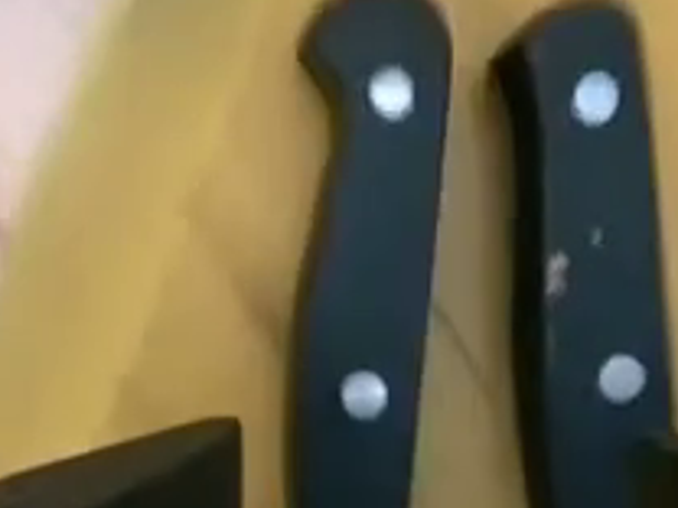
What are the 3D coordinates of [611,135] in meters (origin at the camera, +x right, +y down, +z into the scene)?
(0.037, -0.016, 0.144)

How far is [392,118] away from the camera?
140 millimetres

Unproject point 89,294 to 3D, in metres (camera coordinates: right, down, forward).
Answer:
(-0.034, 0.006, 0.147)

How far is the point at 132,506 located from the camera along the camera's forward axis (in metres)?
0.075

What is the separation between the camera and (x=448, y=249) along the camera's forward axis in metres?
0.154

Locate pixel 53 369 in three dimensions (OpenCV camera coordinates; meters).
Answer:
(-0.039, 0.016, 0.146)

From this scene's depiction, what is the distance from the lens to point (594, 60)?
144 millimetres

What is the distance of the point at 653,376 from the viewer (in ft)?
0.463

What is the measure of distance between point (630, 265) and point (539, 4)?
44 mm

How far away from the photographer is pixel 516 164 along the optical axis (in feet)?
0.503

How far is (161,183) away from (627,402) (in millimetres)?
71

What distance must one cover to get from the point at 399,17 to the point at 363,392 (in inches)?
1.94

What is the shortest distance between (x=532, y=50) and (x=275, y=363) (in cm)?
5.6

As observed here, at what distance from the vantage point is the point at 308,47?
0.145 metres

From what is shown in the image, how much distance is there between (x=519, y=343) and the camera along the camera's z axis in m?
0.150

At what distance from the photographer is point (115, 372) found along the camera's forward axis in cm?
14.7

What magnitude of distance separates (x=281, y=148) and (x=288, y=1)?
0.071ft
